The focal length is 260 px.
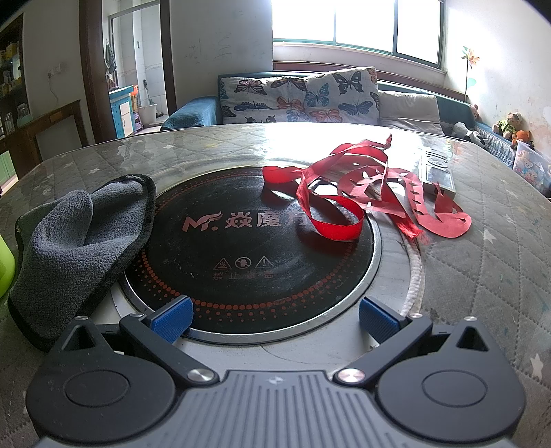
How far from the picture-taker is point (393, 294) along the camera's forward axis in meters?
0.166

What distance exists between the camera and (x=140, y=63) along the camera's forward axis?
3.081m

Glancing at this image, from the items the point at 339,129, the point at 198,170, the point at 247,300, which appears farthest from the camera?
the point at 339,129

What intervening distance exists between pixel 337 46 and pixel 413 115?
3.861 ft

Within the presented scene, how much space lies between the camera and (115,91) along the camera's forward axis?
2.220 meters

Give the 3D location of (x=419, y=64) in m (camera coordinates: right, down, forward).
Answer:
(1.641, -2.021, 2.097)

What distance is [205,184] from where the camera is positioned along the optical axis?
29.0cm

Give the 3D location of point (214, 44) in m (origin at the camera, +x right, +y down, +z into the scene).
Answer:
(-0.488, -1.502, 1.506)

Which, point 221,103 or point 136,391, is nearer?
point 136,391

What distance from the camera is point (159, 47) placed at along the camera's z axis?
3.024 metres

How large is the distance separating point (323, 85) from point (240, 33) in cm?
78.2

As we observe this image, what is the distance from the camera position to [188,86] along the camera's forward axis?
169.5 cm

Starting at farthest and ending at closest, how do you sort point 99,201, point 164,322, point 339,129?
point 339,129
point 99,201
point 164,322

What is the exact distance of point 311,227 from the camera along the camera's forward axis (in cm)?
22.6

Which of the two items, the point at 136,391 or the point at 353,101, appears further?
the point at 353,101

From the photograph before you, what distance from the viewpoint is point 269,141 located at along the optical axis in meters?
0.412

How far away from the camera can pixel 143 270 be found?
0.183 meters

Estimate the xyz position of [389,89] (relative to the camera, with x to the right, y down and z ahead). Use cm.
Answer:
(93.0, -125.3, 171.5)

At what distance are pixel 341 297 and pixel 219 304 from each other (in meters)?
0.081

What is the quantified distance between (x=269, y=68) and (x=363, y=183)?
1.900 m

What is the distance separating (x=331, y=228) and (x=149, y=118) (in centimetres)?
414.2

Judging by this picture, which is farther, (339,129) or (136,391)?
(339,129)

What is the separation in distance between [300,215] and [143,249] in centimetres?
14.7
